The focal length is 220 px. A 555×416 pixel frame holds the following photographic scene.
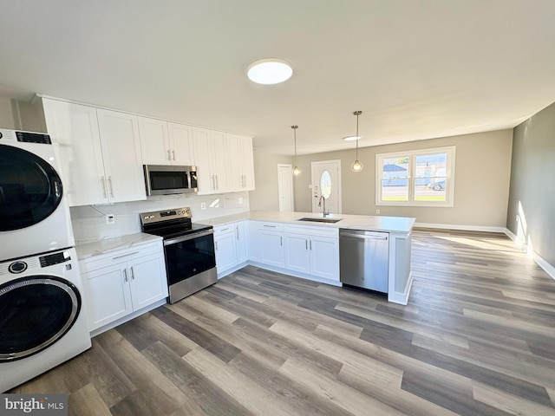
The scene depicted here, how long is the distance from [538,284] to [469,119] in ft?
8.65

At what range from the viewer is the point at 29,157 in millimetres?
1778

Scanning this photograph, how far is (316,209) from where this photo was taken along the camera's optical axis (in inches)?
305

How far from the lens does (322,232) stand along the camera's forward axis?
10.3ft

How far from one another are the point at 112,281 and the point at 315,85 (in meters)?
2.86

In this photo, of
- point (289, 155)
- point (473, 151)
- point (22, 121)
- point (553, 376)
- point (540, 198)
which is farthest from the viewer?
point (289, 155)

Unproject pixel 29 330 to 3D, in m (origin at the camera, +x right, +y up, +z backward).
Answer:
(-1.95, -0.97, -1.76)

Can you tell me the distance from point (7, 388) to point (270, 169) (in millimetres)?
5992

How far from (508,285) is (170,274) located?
14.5 feet

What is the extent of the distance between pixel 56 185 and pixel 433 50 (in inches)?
125

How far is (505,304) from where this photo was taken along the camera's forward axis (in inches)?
101

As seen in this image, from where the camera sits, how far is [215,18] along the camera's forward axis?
125cm

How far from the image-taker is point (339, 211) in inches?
294

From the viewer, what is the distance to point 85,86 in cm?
196

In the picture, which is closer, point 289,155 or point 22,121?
point 22,121

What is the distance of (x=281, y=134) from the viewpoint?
4312 mm

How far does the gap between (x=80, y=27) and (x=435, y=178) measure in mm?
7004

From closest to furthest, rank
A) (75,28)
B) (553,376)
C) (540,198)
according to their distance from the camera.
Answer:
(75,28) < (553,376) < (540,198)

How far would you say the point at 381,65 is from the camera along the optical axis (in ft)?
5.98

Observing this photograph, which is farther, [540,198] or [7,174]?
[540,198]

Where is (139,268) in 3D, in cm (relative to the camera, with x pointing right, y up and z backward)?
(-157, -68, -254)

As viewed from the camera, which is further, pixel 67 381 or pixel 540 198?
pixel 540 198

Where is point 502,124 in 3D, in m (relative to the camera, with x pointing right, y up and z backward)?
(4.47, 1.66, -4.43)
